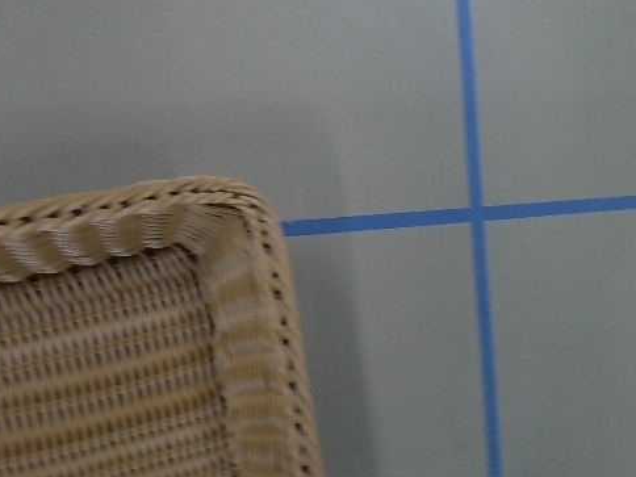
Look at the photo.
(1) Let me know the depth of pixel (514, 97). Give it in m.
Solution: 0.429 m
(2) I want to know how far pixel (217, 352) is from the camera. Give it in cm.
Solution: 35.6 cm
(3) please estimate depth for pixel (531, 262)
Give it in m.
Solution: 0.431 m
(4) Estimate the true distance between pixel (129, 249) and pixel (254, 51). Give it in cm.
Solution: 14.5 cm
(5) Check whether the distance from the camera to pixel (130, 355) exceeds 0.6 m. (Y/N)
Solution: N
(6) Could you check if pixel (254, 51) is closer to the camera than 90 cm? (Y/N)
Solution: Y
